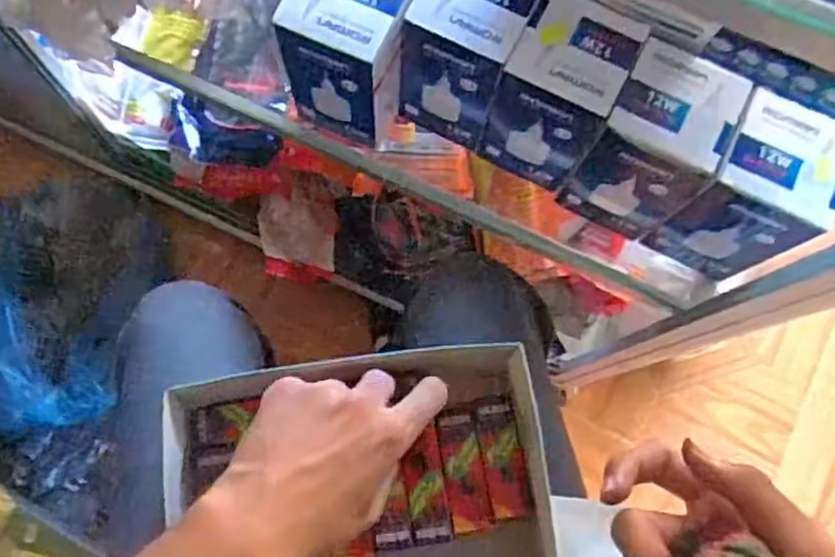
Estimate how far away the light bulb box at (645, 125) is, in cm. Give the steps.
Endpoints: (710, 62), (612, 231)
True size ≈ 16.1 cm
Size in pixels = √((710 - 612)² + (231 - 62)²) = 195 px
Focal length ≈ 720 px
Distance = focal length × true size / size in pixels = 720 × 16.1 / 195 = 59.4 cm
